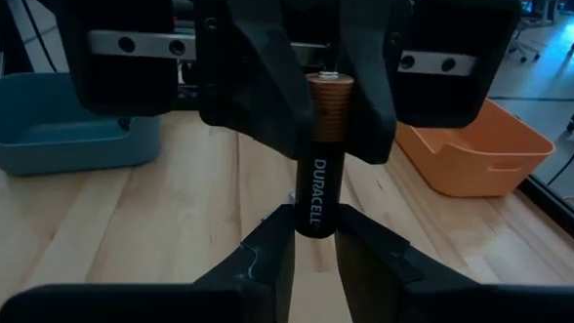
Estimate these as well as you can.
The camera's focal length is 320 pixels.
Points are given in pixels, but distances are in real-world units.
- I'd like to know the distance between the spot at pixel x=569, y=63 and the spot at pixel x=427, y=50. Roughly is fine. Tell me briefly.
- roughly 207 inches
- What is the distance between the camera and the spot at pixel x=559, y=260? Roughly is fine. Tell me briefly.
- Roughly 14 inches.
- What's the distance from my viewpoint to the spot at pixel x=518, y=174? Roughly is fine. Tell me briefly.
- 15 inches.
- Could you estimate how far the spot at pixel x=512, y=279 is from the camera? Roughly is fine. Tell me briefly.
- 12 inches.
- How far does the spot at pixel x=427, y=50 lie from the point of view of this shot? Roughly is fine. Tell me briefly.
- Somewhere near 5 inches.
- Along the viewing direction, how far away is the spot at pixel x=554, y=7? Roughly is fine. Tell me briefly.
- The spot at pixel x=554, y=7 sits about 148 inches away.
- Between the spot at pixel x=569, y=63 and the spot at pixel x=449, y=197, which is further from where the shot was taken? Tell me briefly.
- The more distant is the spot at pixel x=569, y=63.
